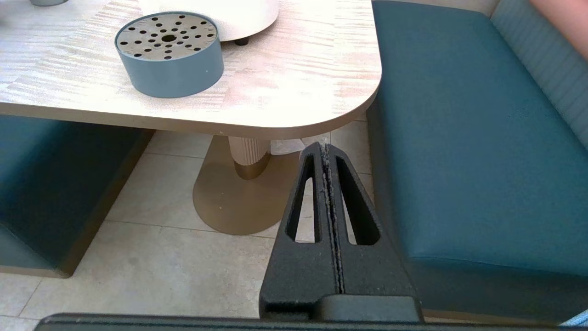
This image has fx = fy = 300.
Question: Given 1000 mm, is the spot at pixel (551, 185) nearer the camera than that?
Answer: yes

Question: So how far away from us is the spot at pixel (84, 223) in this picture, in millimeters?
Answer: Looking through the camera, the spot at pixel (84, 223) is about 914 mm away.

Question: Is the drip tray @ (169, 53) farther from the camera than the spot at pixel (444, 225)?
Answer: no

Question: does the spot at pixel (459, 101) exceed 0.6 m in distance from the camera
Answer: yes

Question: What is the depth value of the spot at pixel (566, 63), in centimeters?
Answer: The spot at pixel (566, 63) is at a depth of 88.7 cm.

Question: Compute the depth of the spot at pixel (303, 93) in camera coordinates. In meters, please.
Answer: In camera coordinates, the spot at pixel (303, 93) has a depth of 0.370 m.

